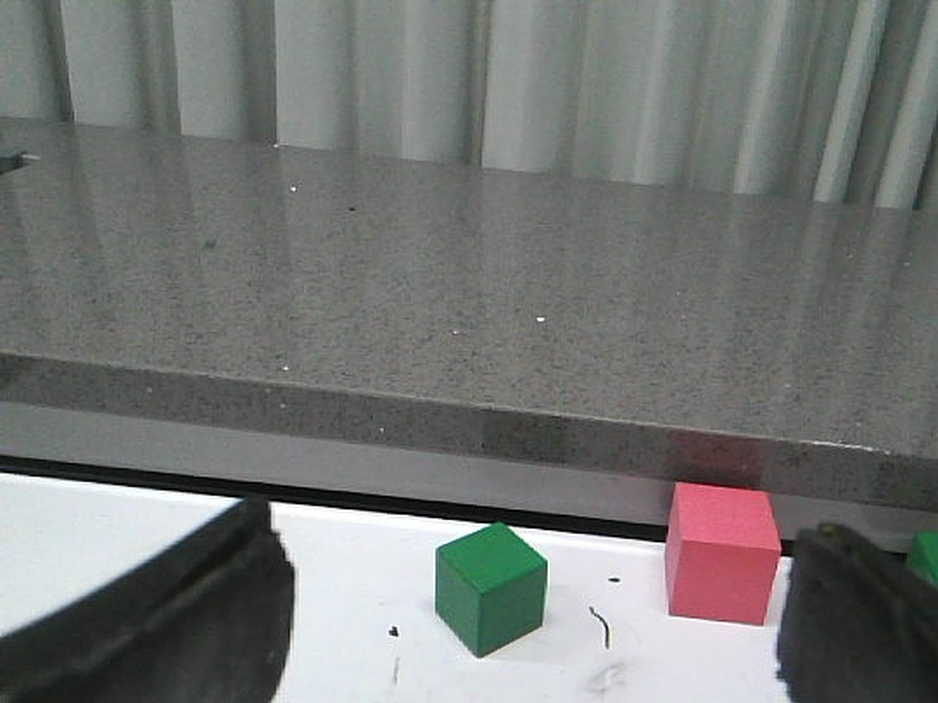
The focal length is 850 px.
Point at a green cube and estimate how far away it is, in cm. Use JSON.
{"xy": [491, 588], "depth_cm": 47.1}
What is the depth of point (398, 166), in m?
1.08
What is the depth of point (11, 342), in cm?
58.1
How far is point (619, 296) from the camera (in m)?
0.74
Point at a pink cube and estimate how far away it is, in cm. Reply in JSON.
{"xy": [724, 548], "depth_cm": 50.4}
